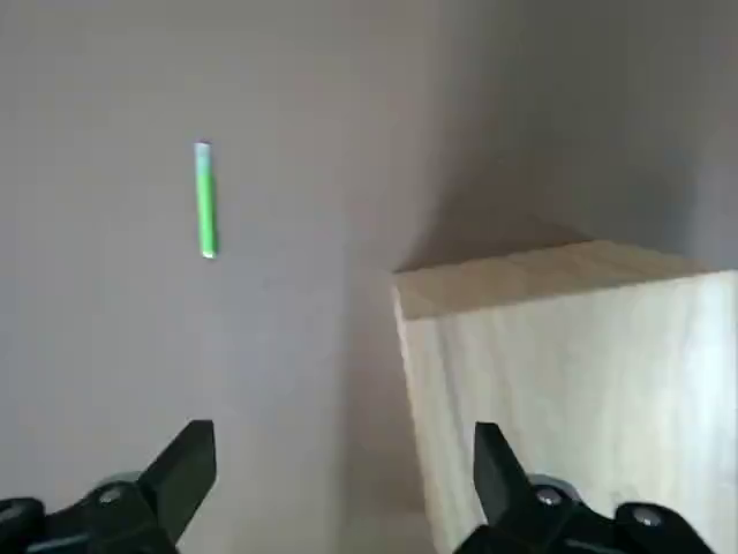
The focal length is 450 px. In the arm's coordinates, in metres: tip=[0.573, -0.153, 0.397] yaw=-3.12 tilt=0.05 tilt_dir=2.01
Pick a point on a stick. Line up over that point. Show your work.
Stick: at (206, 215)
Going straight down, the gripper lands at: (362, 268)
Gap right in the picture: about -0.186 m
Gap up in the picture: about 0.065 m
Picture right, in the arm's axes = (cos(yaw), sin(yaw)) = (cos(-3.12), sin(-3.12)) = (-1.000, -0.022)
Picture up, in the arm's axes = (-sin(yaw), cos(yaw)) = (0.022, -1.000)
Move = gap right * picture right + gap up * picture up = -0.186 * (-1.000, -0.022) + 0.065 * (0.022, -1.000) = (0.187, -0.061) m
Goal = tip + move = (0.573, -0.153) + (0.187, -0.061) = (0.760, -0.214) m
Distance to move = sqrt(0.187^2 + (-0.061)^2) = 0.197 m
Lined up before the move (within 0.02 m)? 0.197 >= 0.02, so no
